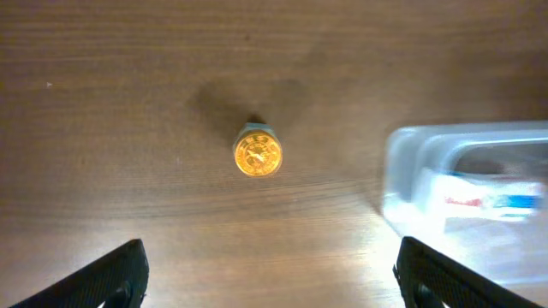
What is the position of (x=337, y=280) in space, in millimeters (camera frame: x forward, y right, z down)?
(343, 78, 156)

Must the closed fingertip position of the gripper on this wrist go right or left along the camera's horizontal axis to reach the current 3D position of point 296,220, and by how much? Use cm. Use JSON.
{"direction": "right", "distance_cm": 2.6}

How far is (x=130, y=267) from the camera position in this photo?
85 millimetres

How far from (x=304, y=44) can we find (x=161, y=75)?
0.465 feet

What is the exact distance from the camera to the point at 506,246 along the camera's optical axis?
35.5cm

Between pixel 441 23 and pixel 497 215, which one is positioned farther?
pixel 497 215

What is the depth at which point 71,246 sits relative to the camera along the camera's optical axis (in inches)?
11.71

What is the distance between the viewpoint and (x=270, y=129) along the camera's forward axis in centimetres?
28.1

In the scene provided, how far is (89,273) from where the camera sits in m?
0.069

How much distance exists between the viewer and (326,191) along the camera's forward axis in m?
0.311

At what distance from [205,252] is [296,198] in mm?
121

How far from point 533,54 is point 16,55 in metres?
0.511

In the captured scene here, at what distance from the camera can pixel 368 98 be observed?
0.953 feet

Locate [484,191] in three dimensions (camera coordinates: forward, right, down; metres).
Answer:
(0.287, 0.218, 0.038)

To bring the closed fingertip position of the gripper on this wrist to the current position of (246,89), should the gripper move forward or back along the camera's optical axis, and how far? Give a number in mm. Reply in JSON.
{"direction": "forward", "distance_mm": 182}

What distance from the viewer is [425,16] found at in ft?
0.902

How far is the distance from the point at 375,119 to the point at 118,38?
0.264 metres

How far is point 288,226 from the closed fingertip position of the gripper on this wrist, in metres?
0.229

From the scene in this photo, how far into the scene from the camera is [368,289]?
0.351 m

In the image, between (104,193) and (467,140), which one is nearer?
(104,193)

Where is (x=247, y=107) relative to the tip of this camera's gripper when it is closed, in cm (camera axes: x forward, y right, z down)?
(18.6, -2.7, -8.1)

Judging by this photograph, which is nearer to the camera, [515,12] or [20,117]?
[20,117]

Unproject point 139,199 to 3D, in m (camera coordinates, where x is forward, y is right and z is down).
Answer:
(0.293, -0.143, 0.048)

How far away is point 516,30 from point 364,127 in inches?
7.30

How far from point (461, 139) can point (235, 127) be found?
0.829 feet
